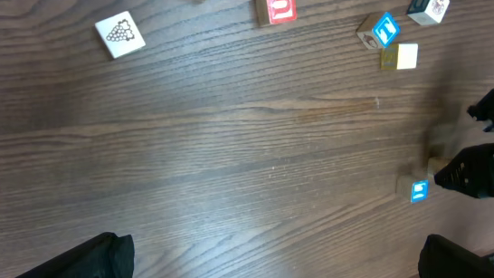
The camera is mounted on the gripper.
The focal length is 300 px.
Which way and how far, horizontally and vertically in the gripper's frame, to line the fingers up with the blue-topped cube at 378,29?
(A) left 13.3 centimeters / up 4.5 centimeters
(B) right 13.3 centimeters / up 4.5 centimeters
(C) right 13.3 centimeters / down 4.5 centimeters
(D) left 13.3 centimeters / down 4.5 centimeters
(B) right 13.3 centimeters / up 4.5 centimeters
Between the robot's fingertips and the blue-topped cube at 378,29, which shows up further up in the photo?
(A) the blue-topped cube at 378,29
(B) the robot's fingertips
(A) the blue-topped cube at 378,29
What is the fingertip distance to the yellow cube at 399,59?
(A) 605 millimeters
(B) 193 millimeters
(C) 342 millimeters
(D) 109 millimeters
(C) 342 millimeters
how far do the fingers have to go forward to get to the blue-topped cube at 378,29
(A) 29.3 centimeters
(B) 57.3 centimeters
(A) 29.3 centimeters
